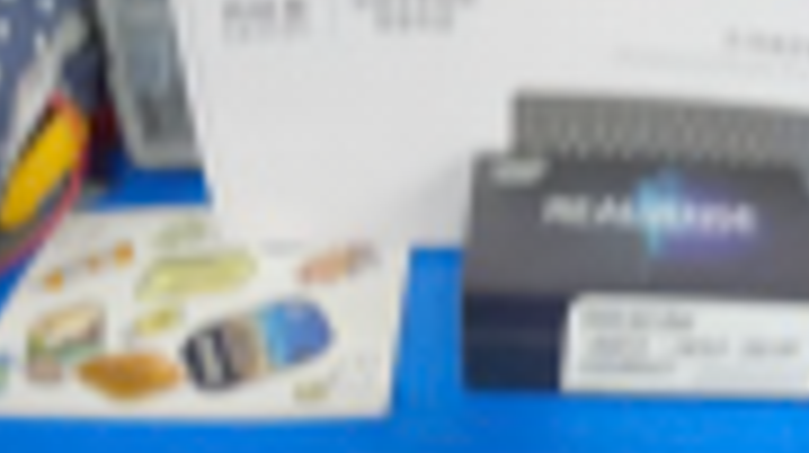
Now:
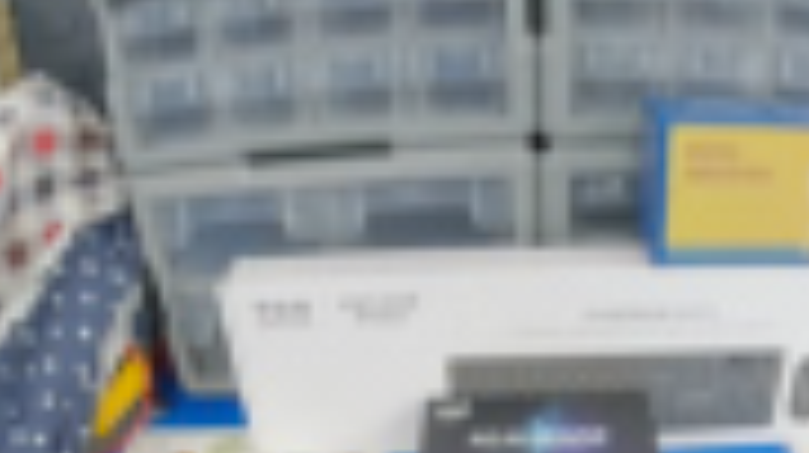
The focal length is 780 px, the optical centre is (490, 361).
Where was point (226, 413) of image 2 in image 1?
[187, 189]
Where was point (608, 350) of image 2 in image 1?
[755, 99]
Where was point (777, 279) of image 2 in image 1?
out of view
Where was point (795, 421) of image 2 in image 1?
out of view
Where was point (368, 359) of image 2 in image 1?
[391, 90]
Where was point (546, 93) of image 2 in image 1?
out of view
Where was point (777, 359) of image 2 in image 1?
out of view
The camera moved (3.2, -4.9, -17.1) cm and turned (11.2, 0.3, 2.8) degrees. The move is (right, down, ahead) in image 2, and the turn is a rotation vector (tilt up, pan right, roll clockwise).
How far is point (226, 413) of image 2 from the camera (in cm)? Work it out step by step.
In image 1: (187, 189)
Lens distortion: too large to triangulate
Depth ≈ 59.5 cm
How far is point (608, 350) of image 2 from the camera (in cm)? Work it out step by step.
In image 1: (755, 99)
Lens distortion: too large to triangulate
Depth ≈ 49.2 cm
